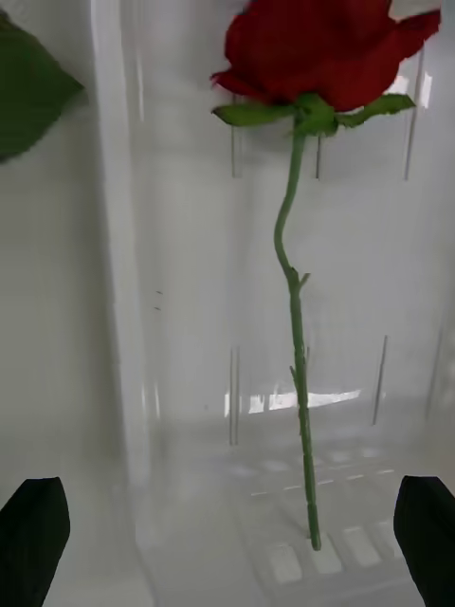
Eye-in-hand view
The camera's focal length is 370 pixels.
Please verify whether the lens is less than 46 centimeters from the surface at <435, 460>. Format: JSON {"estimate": true}
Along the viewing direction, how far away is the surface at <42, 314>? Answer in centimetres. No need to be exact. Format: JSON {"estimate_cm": 22}
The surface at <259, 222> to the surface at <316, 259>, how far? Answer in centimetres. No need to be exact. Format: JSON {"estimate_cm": 4}
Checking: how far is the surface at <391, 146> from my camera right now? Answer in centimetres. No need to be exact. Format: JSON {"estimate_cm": 23}
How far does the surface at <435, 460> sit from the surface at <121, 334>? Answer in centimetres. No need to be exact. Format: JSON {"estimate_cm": 26}
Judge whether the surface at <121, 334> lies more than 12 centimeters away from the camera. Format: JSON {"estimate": true}
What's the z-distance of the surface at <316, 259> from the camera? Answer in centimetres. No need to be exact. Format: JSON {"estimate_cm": 24}
